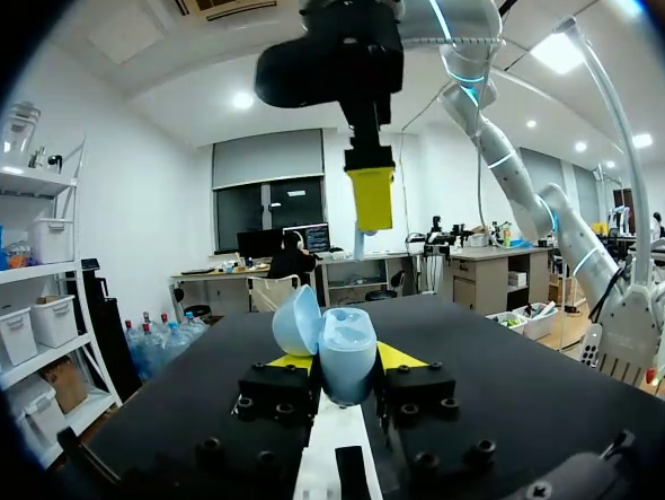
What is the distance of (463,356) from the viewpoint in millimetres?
313

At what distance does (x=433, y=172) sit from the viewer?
2754mm

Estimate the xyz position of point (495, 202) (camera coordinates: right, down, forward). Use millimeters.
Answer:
(2330, -699, 2788)

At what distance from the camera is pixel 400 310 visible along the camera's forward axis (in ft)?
1.95

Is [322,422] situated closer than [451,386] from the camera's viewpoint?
No

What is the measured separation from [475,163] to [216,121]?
3378 millimetres

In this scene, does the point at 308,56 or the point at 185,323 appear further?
the point at 185,323

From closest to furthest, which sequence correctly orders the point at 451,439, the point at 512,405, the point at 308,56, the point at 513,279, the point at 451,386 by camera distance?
1. the point at 451,439
2. the point at 451,386
3. the point at 308,56
4. the point at 512,405
5. the point at 513,279

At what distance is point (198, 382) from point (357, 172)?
38.2cm

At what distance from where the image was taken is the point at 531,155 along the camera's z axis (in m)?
2.77

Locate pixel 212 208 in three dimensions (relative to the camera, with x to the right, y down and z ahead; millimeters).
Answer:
(-1654, -575, 2939)

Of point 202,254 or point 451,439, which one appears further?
point 202,254

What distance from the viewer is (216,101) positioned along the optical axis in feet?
6.04

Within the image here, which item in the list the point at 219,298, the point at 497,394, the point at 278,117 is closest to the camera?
the point at 497,394

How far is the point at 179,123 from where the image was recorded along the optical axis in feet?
6.63

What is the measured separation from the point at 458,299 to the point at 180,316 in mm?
2825

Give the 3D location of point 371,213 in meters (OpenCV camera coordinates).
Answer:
(0.022, -0.021, 0.136)

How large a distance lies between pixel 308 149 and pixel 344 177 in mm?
625

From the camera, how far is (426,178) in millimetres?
2853

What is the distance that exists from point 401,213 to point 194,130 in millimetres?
2826

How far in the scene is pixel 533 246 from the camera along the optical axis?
5.383ft

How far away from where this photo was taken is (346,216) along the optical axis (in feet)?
9.53

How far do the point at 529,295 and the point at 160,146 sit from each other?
13.351 ft
